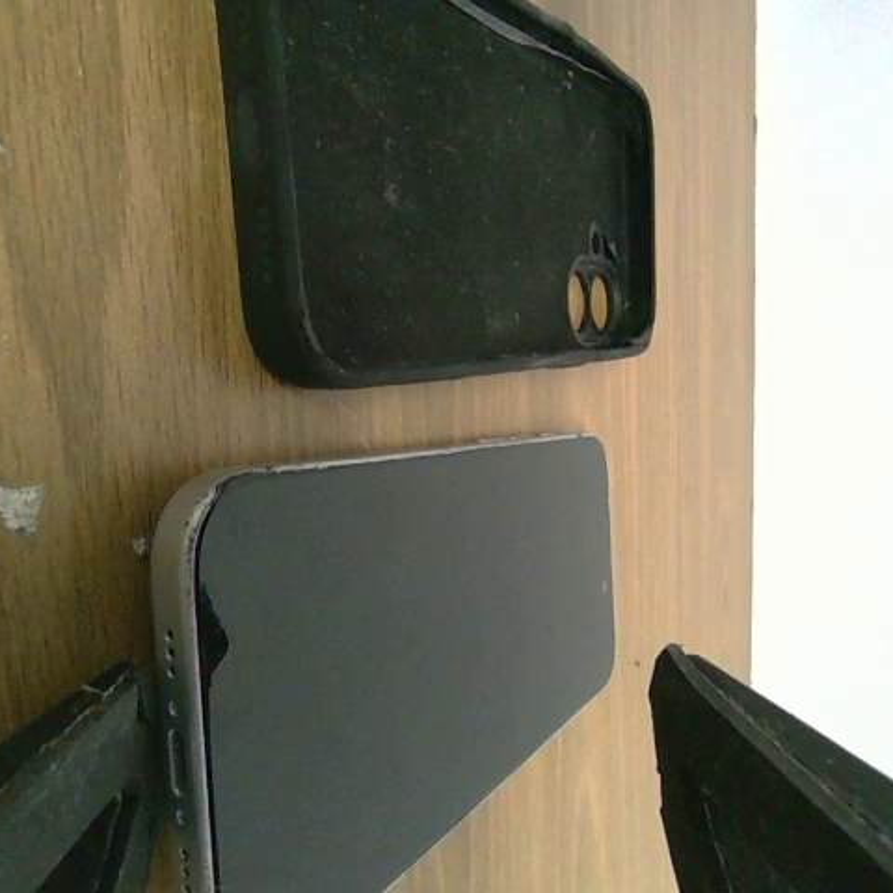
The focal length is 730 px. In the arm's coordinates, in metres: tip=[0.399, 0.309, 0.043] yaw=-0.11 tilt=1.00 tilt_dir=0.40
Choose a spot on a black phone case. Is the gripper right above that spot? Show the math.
Black phone case: pixel (445, 157)
Spot straight below the gripper: (308, 672)
Gap right in the image ≈ 0.045 m
Gap up in the image ≈ 0.088 m
Image right, in the arm's axes = (cos(yaw), sin(yaw)) = (cos(-0.11), sin(-0.11)) = (0.994, -0.110)
Image up, in the arm's axes = (-sin(yaw), cos(yaw)) = (0.110, 0.994)
Move = gap right · image right + gap up · image up = 0.045 · (0.994, -0.110) + 0.088 · (0.110, 0.994) = (0.054, 0.083) m
Target = tip + move = (0.399, 0.309) + (0.054, 0.083) = (0.453, 0.392) m
Length of the move = √(0.054² + 0.083²) = 0.099 m
Lined up (within 0.02 m)? 0.099 ≥ 0.02, so no
